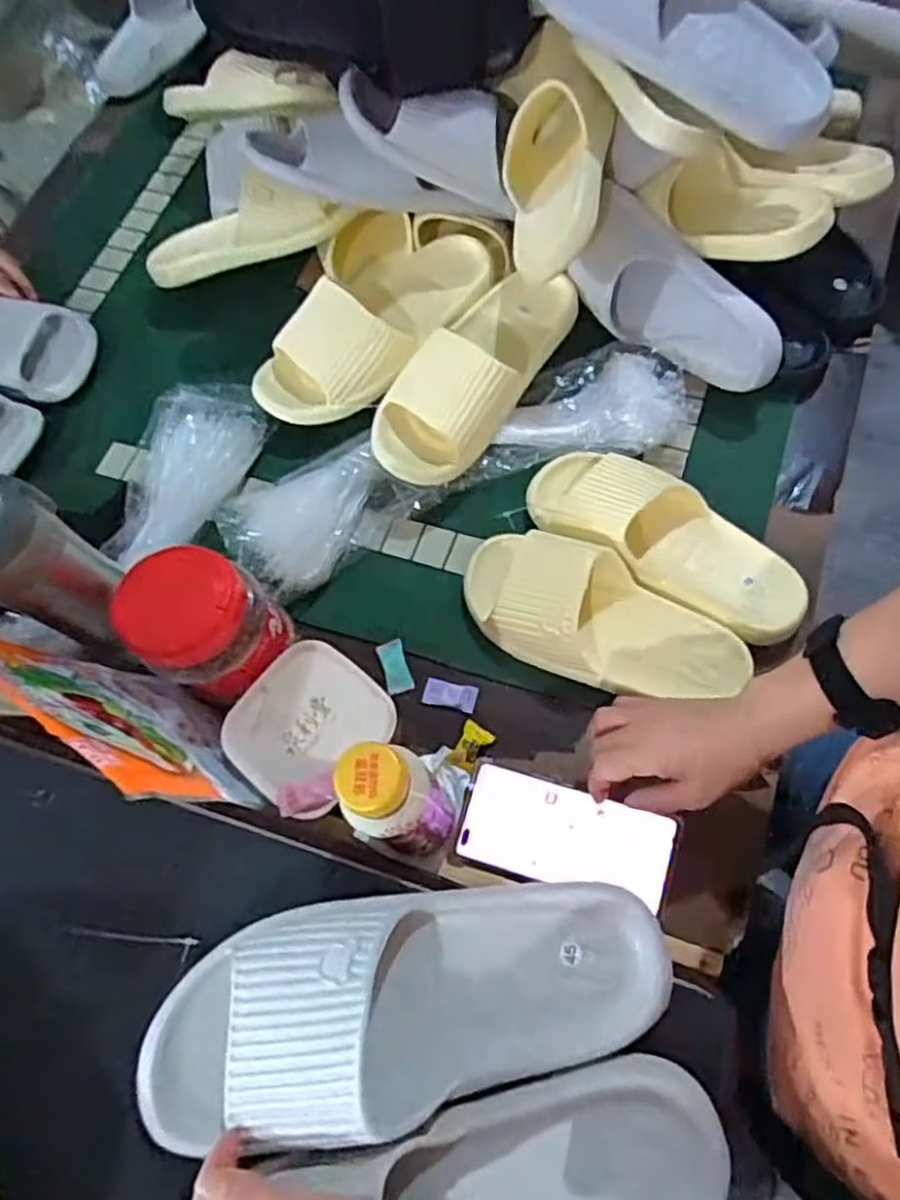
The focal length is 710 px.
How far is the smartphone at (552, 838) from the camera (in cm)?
54.0
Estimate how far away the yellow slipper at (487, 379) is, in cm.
64.9
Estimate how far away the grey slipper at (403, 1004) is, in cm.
38.3
